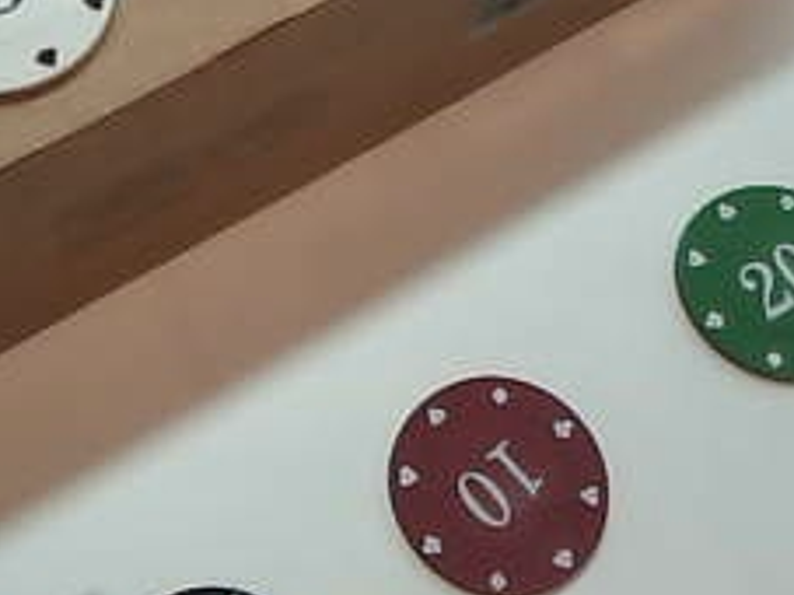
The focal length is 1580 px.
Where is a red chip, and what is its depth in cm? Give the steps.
Position in the image: (491, 467)
Opposite edges: (390, 486), (606, 486)
Span in the image = 606 - 390 = 216 px
Physical span ≈ 3.8 cm
Depth = focal length · physical span / span in the image = 1580 · 3.8 / 216 = 27.8 cm
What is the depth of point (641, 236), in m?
0.30
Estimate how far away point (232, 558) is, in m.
0.27
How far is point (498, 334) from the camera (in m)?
0.29
